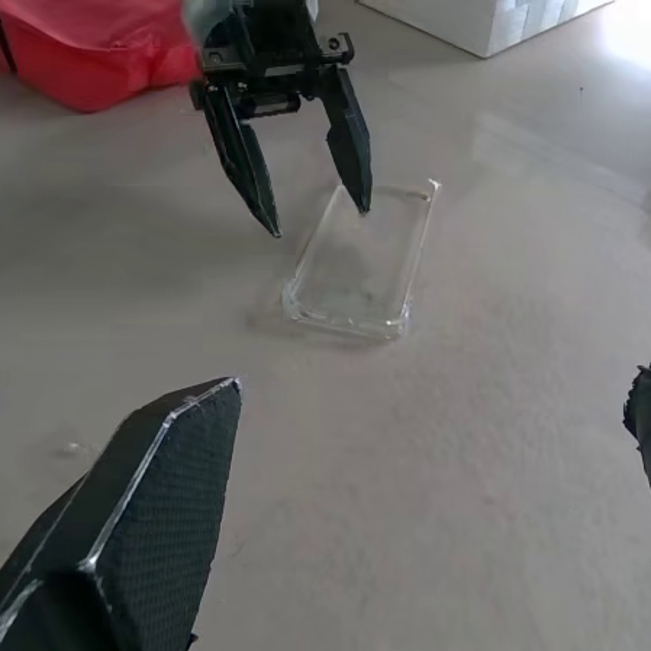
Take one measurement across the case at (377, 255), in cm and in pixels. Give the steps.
Actual size ≈ 6.0 cm
Opposite edges: (309, 238), (417, 265)
Size in the image = √((417 - 309)² + (265 - 238)²) = 111 px
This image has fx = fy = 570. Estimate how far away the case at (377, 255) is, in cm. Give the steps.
Distance = focal length · actual size / size in the image = 570 · 6.0 / 111 = 30.8 cm
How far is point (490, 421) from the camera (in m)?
0.235
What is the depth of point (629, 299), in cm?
28.1
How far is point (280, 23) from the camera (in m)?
0.266
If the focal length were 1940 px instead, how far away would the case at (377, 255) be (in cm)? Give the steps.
Distance = focal length · actual size / size in the image = 1940 · 6.0 / 111 = 104.9 cm
